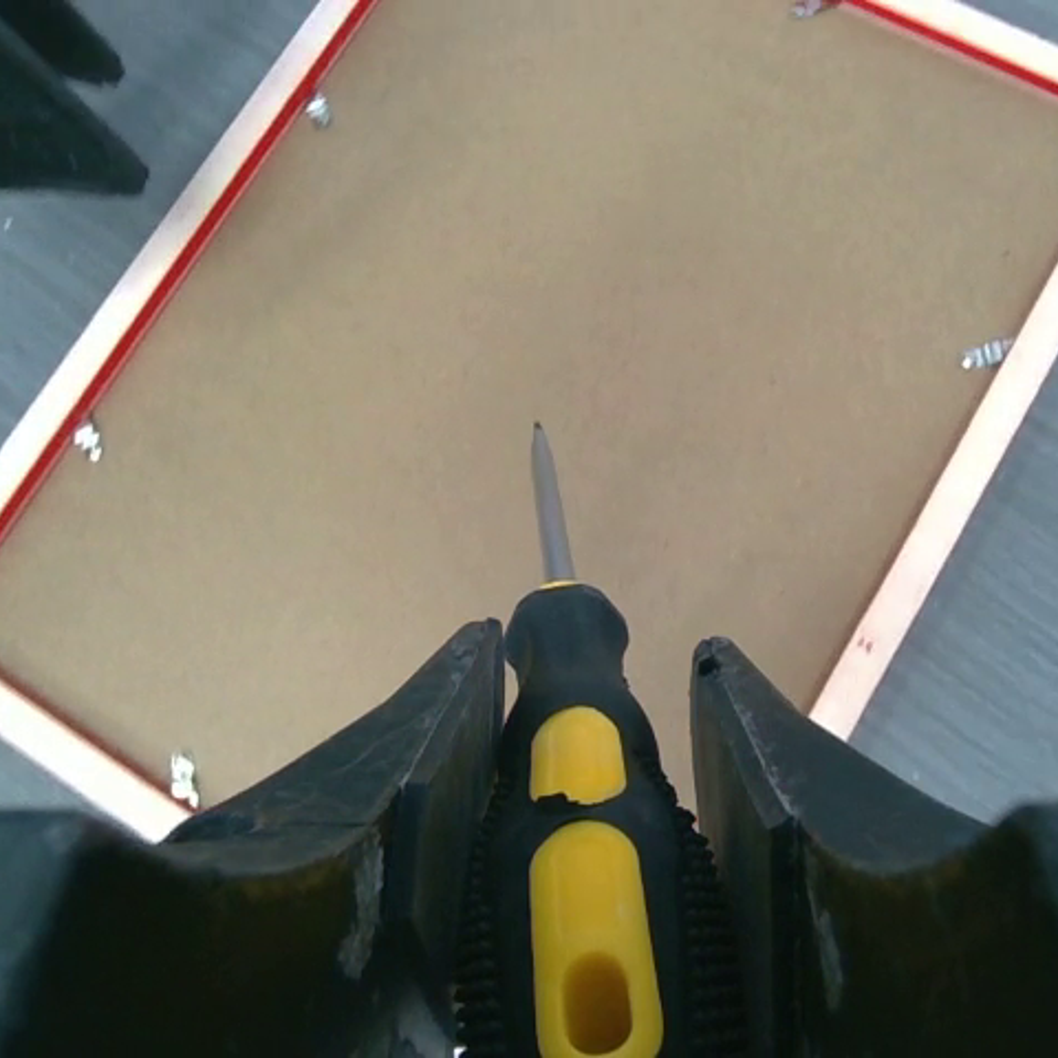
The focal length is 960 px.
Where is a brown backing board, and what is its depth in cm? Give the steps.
Location: (664, 225)
Endpoints: (252, 183), (860, 609)
Size in the image = sqrt((860 - 252)**2 + (609 - 183)**2) = 742 px
True size ~ 30.2 cm
Depth = focal length * true size / size in the image = 960 * 30.2 / 742 = 39.1 cm
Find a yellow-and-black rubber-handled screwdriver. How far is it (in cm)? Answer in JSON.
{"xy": [598, 959], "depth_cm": 9.5}
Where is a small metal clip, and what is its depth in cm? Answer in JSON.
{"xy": [184, 787], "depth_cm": 34.9}
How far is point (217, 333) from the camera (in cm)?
38.6
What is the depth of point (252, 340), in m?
0.384
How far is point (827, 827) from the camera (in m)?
0.075
